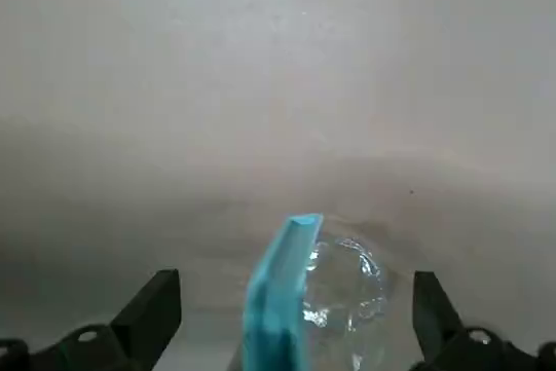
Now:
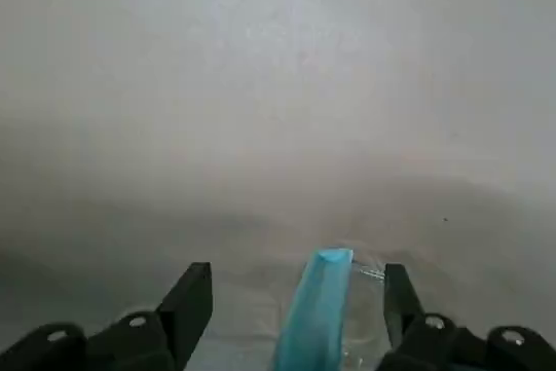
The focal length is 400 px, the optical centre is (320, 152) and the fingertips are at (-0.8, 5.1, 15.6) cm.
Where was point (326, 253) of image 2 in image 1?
[297, 217]
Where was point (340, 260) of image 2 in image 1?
[310, 224]
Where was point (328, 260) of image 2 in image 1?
[298, 223]
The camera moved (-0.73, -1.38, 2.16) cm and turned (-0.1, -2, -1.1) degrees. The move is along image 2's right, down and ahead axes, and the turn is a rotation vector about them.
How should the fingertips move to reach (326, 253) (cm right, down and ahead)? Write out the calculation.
Match in image 1: (297, 217)
Lens distortion: small
With the camera's turn undone = (297, 217) rotated by (0.1, 2, 1.1) degrees = (310, 216)
Parallax in y = 216 - 253 = -37 px
Pixels from centre = 216 - 152 = 64 px
Depth = (focal length * move down - pixels from centre * move ahead) / parallax = (400 * (-1.38) - 64 * 2.16) / (-37) = (-552 - 138.24) / (-37) = -690.24 / (-37) = 18.7 cm
Right of the camera = (x - centre x) * depth / focal length = (326 - 320) * 18.7 / 400 = 0.3 cm
Down from the camera = (y - centre y) * depth / focal length = (253 - 152) * 18.7 / 400 = 4.7 cm
From the fingertips = (right, down, depth) - fingertips = (0.3, 4.7, 18.7) - (-0.8, 5.1, 15.6) = (1.1, -0.4, 3.1) cm
Between the fingers? no
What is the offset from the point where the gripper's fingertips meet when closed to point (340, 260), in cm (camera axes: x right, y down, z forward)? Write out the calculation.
Match in image 1: (310, 224)
Lens distortion: small
With the camera's turn undone = (310, 224) rotated by (0.1, 2, 1.1) degrees = (323, 223)
Parallax in y = 223 - 260 = -37 px
Pixels from centre = 223 - 152 = 71 px
Depth = (focal length * move down - pixels from centre * move ahead) / parallax = (400 * (-1.38) - 71 * 2.16) / (-37) = (-552 - 153.36) / (-37) = -705.36 / (-37) = 19.1 cm
Right of the camera = (x - centre x) * depth / focal length = (340 - 320) * 19.1 / 400 = 1.0 cm
Down from the camera = (y - centre y) * depth / focal length = (260 - 152) * 19.1 / 400 = 5.2 cm
From the fingertips = (right, down, depth) - fingertips = (1.0, 5.2, 19.1) - (-0.8, 5.1, 15.6) = (1.8, 0.1, 3.5) cm
Between the fingers? no
